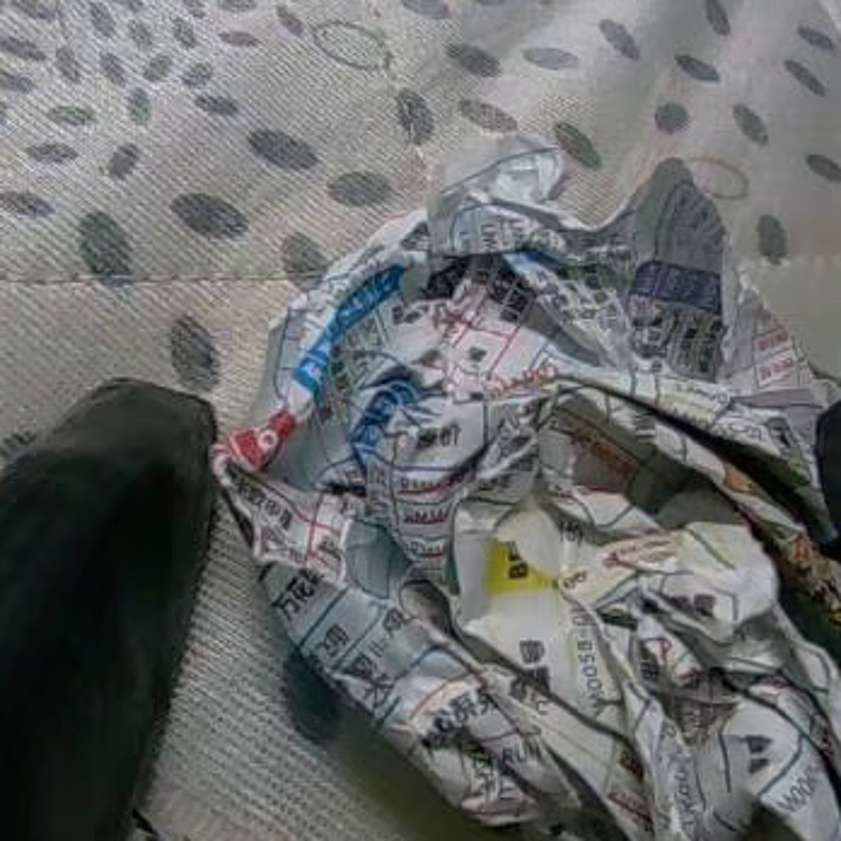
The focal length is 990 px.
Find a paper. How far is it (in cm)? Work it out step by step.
Location: (520, 474)
Edge pixels: (329, 680), (811, 522)
Size in pixels = sqrt((811 - 329)**2 + (680 - 522)**2) = 507 px
Actual size ~ 4.8 cm
Depth = focal length * actual size / size in pixels = 990 * 4.8 / 507 = 9.4 cm
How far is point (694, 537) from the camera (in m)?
0.090
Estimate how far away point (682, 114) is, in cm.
14.0
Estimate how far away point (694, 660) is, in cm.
8.0
